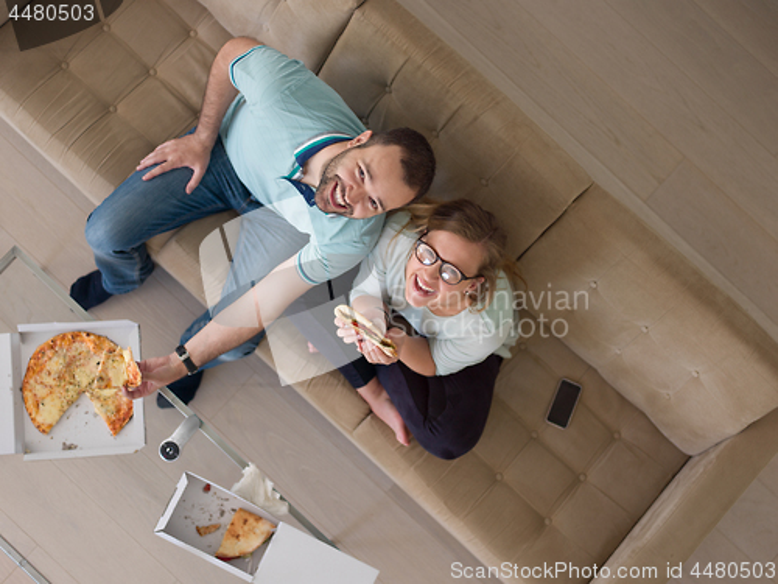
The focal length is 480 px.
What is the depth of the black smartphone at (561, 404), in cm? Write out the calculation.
Opposite edges: (572, 381), (555, 426)
Actual span across the line of sight ≈ 17.8 cm
Apparent span = √((572 - 555)² + (426 - 381)²) = 48 px
Distance from the camera = focal length × actual span / apparent span = 480 × 17.8 / 48 = 178.0 cm
